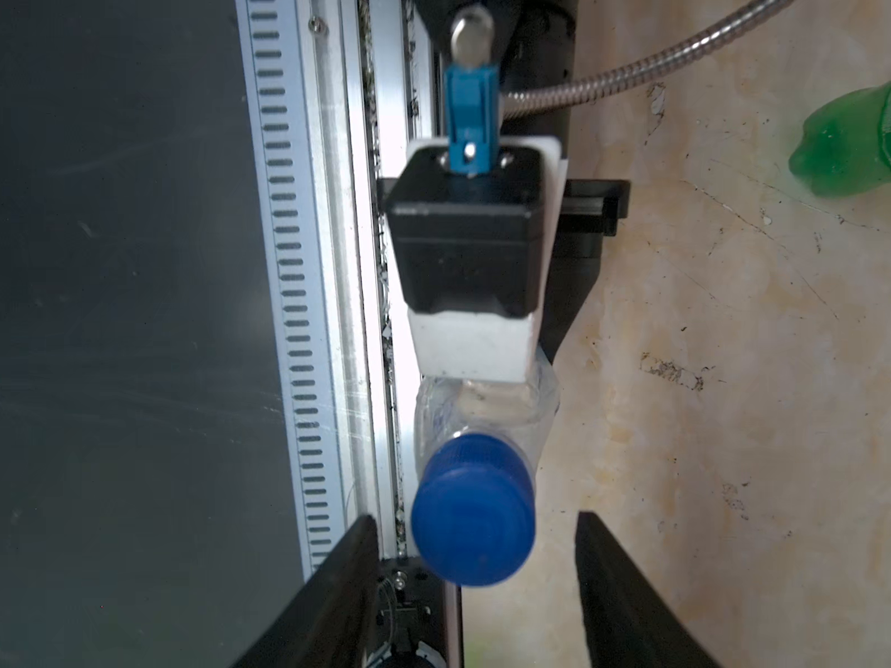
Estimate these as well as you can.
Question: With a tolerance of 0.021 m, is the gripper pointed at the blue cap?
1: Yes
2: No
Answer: 1

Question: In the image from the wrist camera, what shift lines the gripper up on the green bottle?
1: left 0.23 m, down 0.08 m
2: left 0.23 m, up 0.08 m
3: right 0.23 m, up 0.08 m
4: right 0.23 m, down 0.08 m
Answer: 3

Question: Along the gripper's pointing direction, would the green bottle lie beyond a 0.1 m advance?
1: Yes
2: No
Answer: 1

